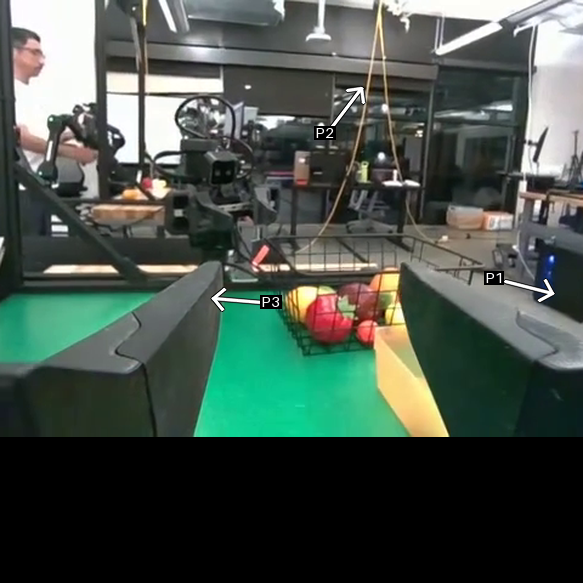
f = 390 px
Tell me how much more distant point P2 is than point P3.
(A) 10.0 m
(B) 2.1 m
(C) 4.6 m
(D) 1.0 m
C
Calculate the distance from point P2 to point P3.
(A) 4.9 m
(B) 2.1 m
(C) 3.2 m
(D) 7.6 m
A
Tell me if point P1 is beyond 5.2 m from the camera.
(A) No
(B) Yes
A
